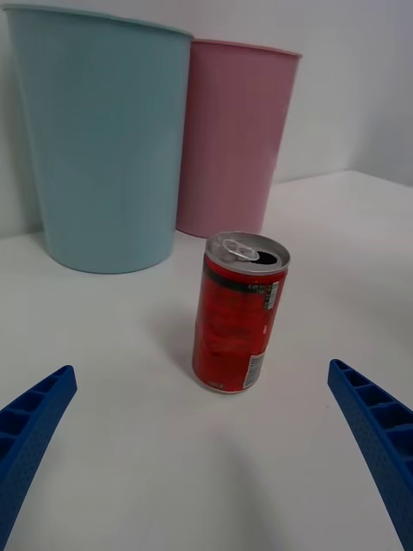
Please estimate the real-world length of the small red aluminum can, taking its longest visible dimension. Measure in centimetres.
11.1 cm
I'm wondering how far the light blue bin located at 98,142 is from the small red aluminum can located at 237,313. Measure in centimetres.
19.7 cm
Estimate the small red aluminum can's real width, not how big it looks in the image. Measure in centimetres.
4.9 cm
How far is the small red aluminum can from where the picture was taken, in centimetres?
20.0 cm
